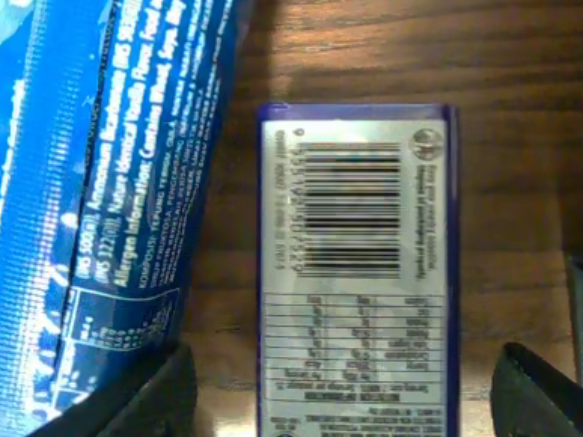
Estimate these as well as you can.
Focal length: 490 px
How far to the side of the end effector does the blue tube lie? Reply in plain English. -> Estimate: 4cm left.
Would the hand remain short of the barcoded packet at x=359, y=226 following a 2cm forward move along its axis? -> No
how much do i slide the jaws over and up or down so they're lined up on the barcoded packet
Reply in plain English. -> Go 0cm right and 3cm up.
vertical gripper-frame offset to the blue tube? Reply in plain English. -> Just 4cm up.
